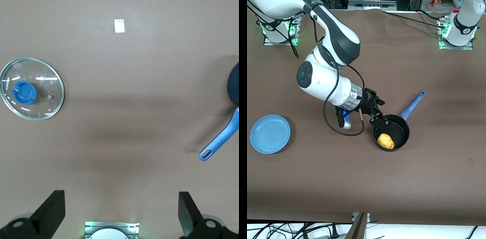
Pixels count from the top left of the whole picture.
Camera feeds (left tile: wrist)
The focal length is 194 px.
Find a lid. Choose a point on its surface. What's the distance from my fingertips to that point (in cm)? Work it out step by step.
Where the fingertips would meet: at (122, 194), depth: about 16.4 cm
Lid: at (32, 95), depth: about 48.5 cm
Forward = object depth - fingertip depth = 48.5 - 16.4 = 32.1 cm
Right of the fingertips: about -25.0 cm
Down from the fingertips: about -12.8 cm
Distance = sqrt(forward^2 + right^2 + down^2) = sqrt(32.1^2 + (-25.0)^2 + (-12.8)^2) = 42.7 cm
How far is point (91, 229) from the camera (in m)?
0.687
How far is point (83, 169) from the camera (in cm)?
61.0
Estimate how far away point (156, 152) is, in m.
0.602
